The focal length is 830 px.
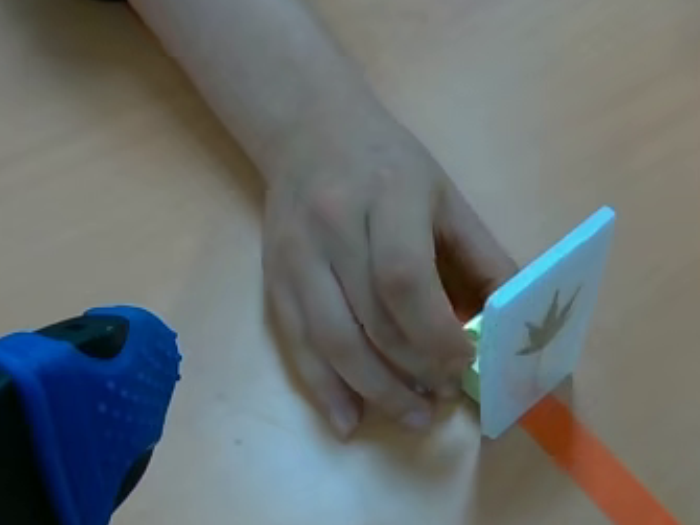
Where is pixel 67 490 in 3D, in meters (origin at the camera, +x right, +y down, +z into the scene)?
(-0.031, 0.025, 0.094)

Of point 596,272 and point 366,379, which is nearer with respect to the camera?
point 596,272

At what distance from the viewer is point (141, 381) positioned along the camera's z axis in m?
0.105

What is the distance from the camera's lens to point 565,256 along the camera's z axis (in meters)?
0.249

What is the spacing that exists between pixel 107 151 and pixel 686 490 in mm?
291

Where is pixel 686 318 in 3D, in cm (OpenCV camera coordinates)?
(14.4, 2.4, 33.9)

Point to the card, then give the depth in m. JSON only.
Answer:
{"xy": [546, 316], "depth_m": 0.268}

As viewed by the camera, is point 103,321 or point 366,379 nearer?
point 103,321

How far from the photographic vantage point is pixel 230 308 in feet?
1.128

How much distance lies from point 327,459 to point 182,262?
0.109 meters

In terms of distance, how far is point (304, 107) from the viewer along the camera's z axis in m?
0.337

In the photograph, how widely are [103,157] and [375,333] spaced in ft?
0.561

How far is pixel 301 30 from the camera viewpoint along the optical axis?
354 millimetres

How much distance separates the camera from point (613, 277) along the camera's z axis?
351 mm

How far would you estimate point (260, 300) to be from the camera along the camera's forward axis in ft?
1.135

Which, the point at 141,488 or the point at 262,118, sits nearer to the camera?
the point at 141,488

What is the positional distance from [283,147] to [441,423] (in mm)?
127

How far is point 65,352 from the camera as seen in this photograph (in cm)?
9.2
